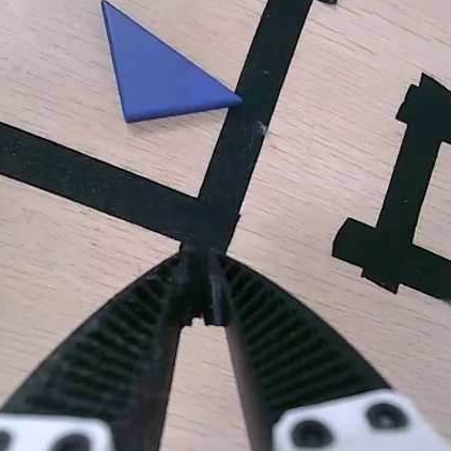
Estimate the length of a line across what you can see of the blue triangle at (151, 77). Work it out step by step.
True size ≈ 3.4 cm
Edges: (123, 117), (173, 49)
Size in the image = √((173 - 123)² + (117 - 49)²) = 84 px
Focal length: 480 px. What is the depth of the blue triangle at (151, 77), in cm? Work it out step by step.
Distance from the camera = focal length · true size / size in the image = 480 · 3.4 / 84 = 19.4 cm
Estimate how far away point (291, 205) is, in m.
0.206
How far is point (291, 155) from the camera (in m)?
0.208
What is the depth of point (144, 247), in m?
0.192
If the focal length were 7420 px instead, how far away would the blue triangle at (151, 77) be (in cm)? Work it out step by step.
Distance from the camera = focal length · true size / size in the image = 7420 · 3.4 / 84 = 300.3 cm
